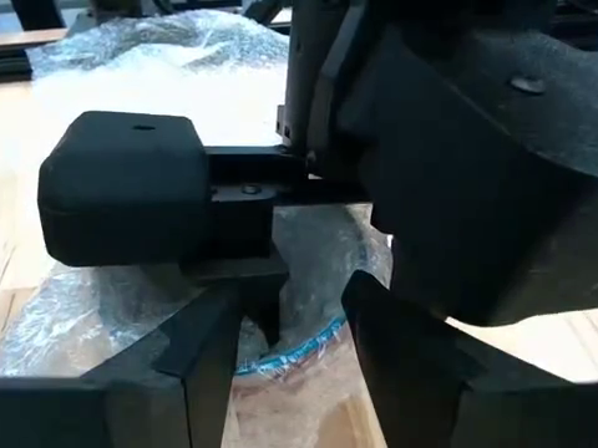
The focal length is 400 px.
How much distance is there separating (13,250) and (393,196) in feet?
0.77

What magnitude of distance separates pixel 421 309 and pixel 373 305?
0.01 meters

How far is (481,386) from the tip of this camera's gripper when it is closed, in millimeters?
58

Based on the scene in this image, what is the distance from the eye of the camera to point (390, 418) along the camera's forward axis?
0.08 meters

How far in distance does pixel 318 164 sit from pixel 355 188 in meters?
0.02

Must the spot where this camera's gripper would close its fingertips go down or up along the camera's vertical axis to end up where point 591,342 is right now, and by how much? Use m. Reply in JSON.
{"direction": "down", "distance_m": 0.033}

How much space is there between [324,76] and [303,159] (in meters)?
0.03

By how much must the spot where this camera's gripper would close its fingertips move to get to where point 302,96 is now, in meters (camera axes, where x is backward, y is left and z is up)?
(-0.012, -0.001, 0.059)

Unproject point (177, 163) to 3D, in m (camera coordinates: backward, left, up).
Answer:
(-0.104, 0.032, 0.016)

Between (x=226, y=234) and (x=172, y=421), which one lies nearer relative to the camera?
(x=172, y=421)

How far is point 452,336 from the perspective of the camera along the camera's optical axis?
75 millimetres

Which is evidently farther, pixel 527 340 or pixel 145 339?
pixel 527 340

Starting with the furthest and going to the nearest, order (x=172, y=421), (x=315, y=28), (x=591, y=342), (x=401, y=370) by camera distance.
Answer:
(x=591, y=342) → (x=315, y=28) → (x=401, y=370) → (x=172, y=421)

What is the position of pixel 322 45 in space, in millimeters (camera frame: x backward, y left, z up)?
(-111, -6, 48)

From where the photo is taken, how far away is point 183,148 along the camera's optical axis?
0.356ft

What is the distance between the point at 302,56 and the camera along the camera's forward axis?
0.380 feet

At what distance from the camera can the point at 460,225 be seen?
0.248 ft

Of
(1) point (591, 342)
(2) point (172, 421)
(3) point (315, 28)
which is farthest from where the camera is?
(1) point (591, 342)

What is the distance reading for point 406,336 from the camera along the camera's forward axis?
0.08m

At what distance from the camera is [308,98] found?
12.1cm

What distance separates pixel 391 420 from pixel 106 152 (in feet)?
0.30

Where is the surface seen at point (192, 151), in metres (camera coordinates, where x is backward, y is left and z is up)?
(-0.109, 0.029, 0.020)

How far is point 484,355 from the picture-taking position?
6.8 centimetres

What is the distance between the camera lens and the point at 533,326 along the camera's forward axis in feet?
0.65

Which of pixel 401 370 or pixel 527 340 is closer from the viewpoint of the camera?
pixel 401 370

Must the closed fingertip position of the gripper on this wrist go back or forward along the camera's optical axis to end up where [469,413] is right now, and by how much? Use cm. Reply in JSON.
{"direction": "back", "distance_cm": 5.1}

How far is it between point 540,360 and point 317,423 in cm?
10.4
